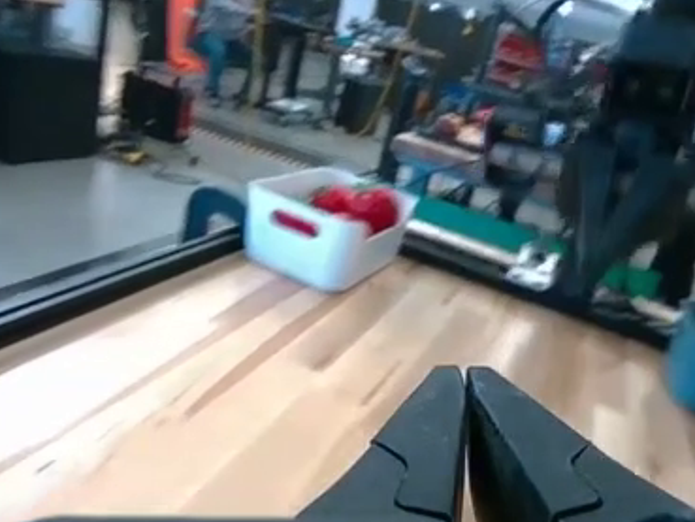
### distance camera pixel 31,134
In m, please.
Its depth is about 3.56 metres.

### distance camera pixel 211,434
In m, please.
Its depth is about 0.40 metres.

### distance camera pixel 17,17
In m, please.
Its depth is about 3.94 metres.

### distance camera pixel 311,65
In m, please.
Its depth is about 5.29 metres.

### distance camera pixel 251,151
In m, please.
Its depth is about 5.01 metres.

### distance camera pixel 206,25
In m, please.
Its depth is about 5.09 metres.

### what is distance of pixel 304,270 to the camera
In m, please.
Estimated at 0.65 metres.

